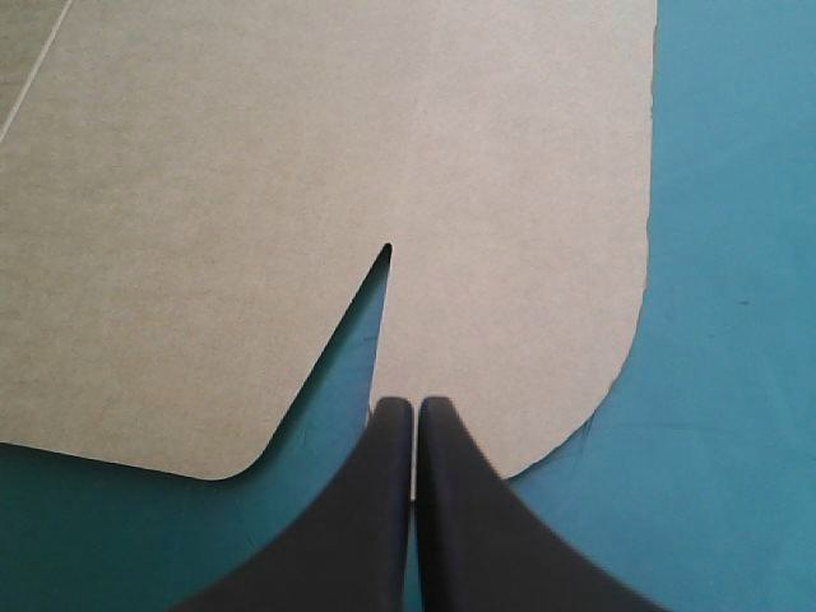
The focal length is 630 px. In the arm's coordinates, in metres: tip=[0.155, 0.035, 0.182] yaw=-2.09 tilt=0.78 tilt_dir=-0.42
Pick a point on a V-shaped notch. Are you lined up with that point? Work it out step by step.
V-shaped notch: pixel (370, 307)
Spot straight below the gripper: (434, 489)
Offset right in the picture ≈ -0.024 m
Offset up in the picture ≈ 0.064 m
Picture right, in the arm's axes = (cos(yaw), sin(yaw)) = (cos(-2.09), sin(-2.09)) = (-0.496, -0.868)
Picture up, in the arm's axes = (-sin(yaw), cos(yaw)) = (0.868, -0.496)
Move = offset right × picture right + offset up × picture up = -0.024 × (-0.496, -0.868) + 0.064 × (0.868, -0.496) = (0.067, -0.011) m
New position = tip + move = (0.155, 0.035) + (0.067, -0.011) = (0.222, 0.024) m
Length of the move = √(0.067² + (-0.011)²) = 0.068 m
Lined up (within 0.02 m)? 0.068 ≥ 0.02, so no
